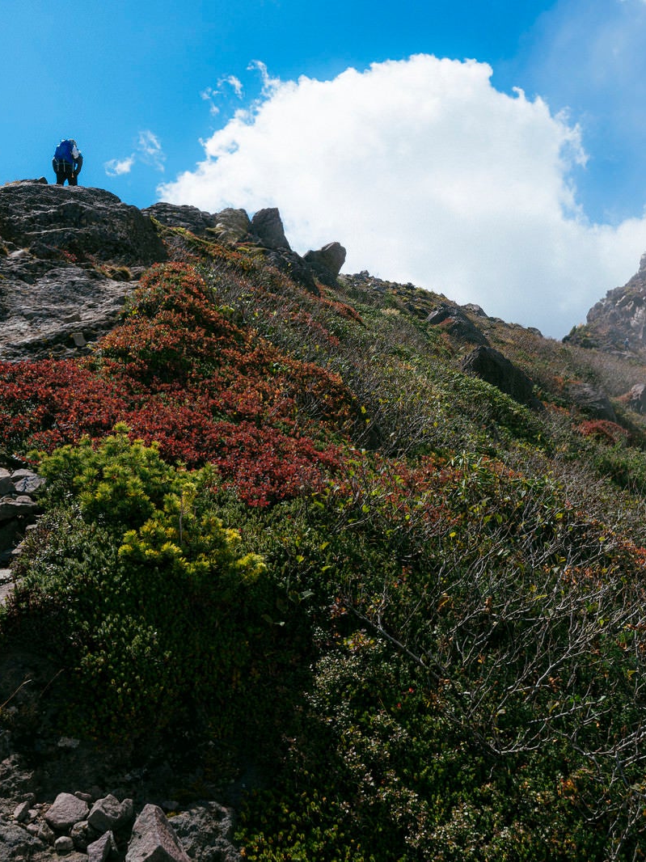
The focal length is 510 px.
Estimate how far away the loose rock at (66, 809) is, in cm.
341.8
